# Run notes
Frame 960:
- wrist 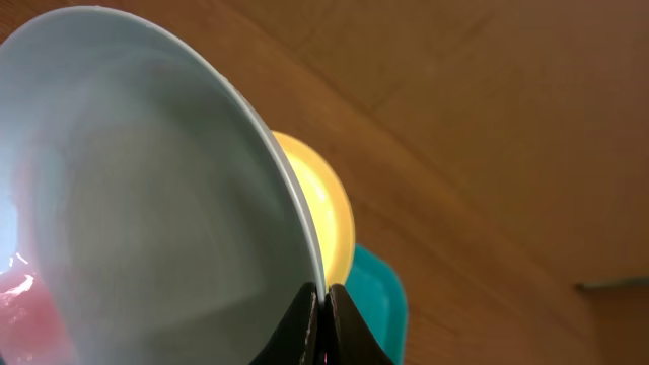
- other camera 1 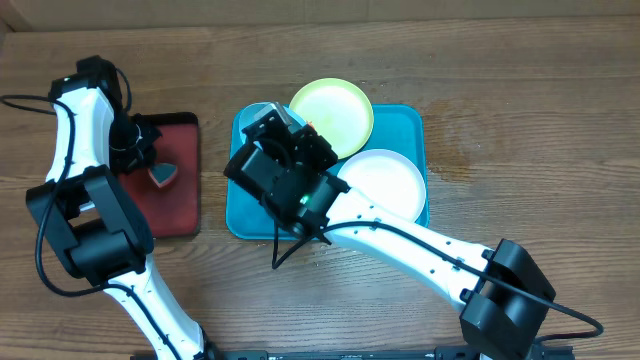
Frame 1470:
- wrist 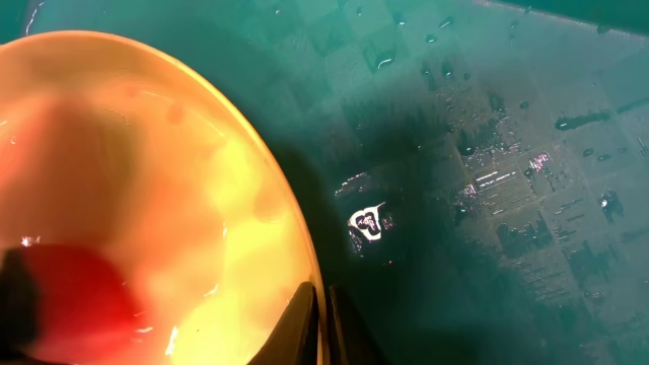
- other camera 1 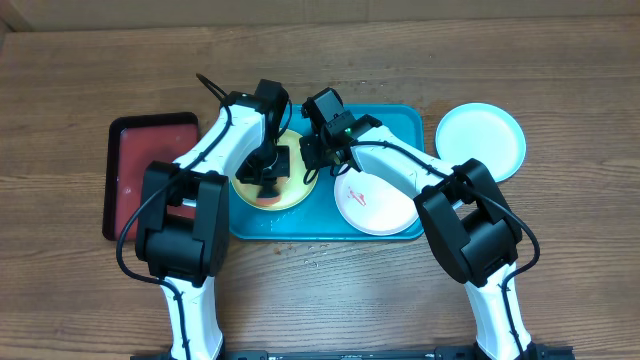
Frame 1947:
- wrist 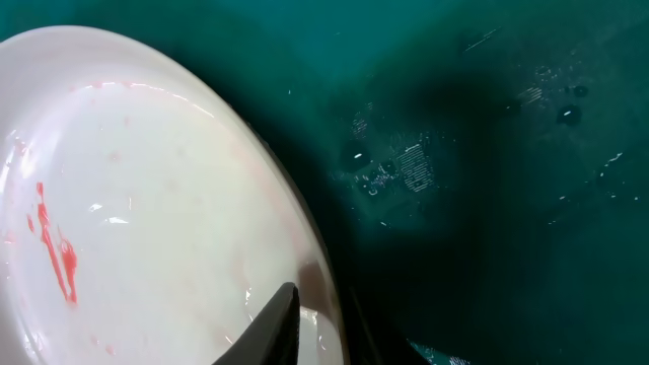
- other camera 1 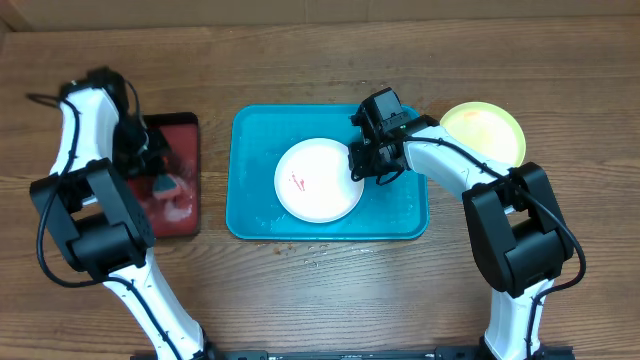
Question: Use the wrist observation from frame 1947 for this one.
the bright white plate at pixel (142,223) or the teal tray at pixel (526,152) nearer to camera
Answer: teal tray

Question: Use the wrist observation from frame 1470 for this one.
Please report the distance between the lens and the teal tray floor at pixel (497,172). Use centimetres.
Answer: 8.9

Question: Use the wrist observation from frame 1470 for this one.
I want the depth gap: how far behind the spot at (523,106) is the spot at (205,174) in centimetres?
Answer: 2.3

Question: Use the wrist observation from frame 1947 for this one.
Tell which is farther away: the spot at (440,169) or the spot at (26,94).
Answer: spot at (26,94)

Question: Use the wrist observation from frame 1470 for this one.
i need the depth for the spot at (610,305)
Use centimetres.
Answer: 8.2

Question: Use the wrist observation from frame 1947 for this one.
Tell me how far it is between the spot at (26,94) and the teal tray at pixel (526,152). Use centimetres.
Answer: 17.3

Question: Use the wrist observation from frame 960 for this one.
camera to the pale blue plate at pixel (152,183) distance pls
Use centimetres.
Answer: 12.1

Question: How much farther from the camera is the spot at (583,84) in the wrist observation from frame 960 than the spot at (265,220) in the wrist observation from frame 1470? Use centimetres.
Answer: 31.7

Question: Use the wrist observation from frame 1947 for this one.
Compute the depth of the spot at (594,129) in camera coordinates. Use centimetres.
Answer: 7.2

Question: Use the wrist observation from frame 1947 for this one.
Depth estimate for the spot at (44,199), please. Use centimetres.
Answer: 13.9

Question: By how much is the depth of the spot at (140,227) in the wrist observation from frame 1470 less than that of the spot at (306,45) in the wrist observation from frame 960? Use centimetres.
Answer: 35.1

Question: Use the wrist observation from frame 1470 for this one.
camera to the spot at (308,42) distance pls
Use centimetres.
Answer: 10.4

